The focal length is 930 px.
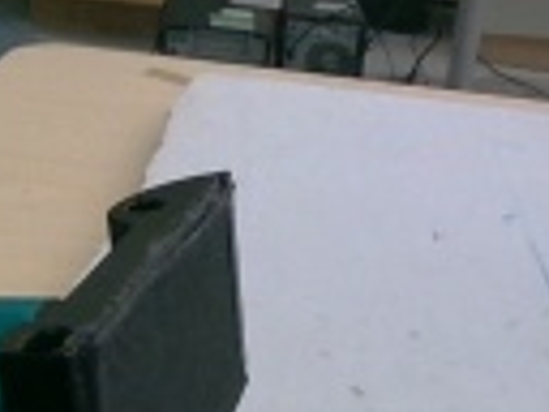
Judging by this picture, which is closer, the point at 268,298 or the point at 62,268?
the point at 268,298

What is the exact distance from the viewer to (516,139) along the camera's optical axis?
398 mm

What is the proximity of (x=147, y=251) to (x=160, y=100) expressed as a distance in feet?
1.26

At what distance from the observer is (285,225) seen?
1.031ft

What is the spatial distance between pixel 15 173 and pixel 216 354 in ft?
1.00

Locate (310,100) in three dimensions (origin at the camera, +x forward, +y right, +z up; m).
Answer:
(0.419, 0.018, 0.047)

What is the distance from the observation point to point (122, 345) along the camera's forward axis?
76 mm

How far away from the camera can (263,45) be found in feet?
5.00

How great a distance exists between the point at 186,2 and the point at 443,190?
4.396 ft

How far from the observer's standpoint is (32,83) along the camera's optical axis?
0.47 m

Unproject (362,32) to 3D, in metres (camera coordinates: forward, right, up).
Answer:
(1.739, 0.168, 0.325)

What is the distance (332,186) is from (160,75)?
0.588 feet

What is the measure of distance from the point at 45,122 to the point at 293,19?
1.32m

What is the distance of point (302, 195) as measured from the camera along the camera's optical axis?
1.097 feet

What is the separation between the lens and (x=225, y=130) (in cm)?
38.2

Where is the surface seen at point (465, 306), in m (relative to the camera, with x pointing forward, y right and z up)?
(0.274, 0.057, -0.030)

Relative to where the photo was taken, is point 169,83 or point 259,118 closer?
point 259,118

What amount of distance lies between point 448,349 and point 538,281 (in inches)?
2.09

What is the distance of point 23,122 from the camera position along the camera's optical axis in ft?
1.41

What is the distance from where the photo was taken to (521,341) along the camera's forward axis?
0.26 m

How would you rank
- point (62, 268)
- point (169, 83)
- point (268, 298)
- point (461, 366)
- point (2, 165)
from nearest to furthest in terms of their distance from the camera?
point (461, 366), point (268, 298), point (62, 268), point (2, 165), point (169, 83)

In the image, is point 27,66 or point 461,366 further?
point 27,66

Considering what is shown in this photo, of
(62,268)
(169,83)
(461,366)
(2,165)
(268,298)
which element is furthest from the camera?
(169,83)
